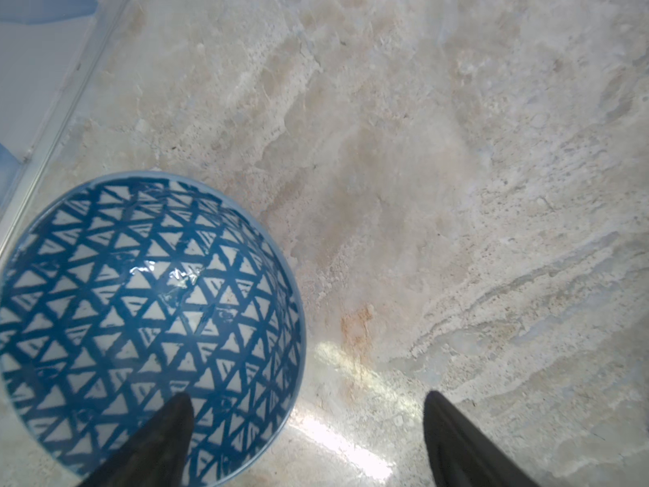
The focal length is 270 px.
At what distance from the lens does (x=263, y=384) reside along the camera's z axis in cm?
12.6

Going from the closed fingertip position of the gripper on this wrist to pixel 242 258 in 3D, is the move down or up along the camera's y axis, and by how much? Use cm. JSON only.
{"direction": "up", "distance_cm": 4.6}

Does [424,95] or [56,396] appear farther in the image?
[424,95]

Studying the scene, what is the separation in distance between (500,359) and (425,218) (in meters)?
0.090

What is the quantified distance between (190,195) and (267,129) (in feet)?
0.220

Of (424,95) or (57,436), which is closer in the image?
(57,436)

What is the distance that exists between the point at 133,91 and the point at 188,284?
10.3 cm

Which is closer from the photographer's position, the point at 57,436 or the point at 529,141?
the point at 57,436

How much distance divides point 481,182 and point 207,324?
6.72 inches

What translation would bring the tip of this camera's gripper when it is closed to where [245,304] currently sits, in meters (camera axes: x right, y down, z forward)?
(-0.037, -0.022, 0.052)

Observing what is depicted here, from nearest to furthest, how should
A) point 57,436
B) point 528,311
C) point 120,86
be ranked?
1. point 57,436
2. point 120,86
3. point 528,311

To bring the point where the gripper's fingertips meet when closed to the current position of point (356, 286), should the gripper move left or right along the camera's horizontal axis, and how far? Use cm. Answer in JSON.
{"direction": "right", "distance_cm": 2.4}

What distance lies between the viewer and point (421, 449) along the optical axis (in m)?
0.166

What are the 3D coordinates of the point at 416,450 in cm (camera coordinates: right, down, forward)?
(5.5, 11.8, 16.6)

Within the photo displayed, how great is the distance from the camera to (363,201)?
15.6 centimetres

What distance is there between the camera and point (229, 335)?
0.480ft

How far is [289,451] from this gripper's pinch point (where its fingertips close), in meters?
0.097

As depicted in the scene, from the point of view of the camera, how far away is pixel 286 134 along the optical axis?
15.1cm

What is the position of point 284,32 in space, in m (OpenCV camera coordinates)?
(-0.022, -0.106, 0.148)

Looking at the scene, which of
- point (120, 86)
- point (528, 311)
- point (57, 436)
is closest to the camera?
point (57, 436)

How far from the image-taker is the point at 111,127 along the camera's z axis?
14.5 cm

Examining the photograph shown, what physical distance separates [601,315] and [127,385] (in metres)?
0.264

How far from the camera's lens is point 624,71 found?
16.0 cm

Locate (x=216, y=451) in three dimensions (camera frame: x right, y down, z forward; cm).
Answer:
(-4.7, 8.4, 11.2)

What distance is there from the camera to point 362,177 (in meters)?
0.155

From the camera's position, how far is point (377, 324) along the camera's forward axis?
0.160 m

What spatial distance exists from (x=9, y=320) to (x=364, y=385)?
0.167 metres
